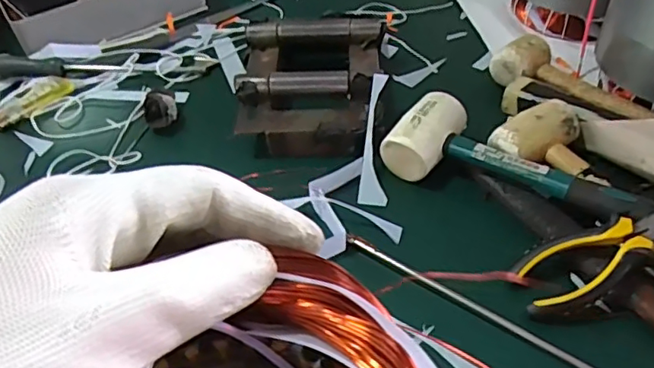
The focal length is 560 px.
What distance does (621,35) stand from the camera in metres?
0.522

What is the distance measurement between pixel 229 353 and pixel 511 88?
412 millimetres

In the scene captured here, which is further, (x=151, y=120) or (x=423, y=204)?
(x=151, y=120)

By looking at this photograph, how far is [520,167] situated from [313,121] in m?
0.184

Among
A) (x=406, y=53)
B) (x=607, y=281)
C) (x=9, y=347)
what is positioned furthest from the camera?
(x=406, y=53)

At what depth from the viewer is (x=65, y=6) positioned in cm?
61.0

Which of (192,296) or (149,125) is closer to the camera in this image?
(192,296)

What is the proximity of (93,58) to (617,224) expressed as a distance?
1.835ft

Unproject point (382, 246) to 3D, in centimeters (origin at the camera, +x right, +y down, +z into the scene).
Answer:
(4.4, 4.9, 43.9)

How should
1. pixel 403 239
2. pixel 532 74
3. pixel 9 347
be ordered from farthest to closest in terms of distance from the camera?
pixel 532 74 > pixel 403 239 > pixel 9 347

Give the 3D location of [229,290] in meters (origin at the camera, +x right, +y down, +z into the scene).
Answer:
(-0.029, 0.032, 0.167)

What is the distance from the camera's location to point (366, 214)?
1.483ft

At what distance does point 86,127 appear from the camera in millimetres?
571

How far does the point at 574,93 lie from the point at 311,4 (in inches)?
13.49

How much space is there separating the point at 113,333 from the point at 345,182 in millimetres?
342

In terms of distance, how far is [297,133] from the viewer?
19.83 inches

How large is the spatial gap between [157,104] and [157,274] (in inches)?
16.39

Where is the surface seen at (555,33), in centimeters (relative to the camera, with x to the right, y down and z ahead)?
(26.2, -17.3, 64.4)

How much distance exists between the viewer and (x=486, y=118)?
0.559 metres

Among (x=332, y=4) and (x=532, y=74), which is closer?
(x=532, y=74)

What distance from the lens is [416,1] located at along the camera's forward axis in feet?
2.333

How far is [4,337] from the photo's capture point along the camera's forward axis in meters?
0.138

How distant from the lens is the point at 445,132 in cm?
47.4
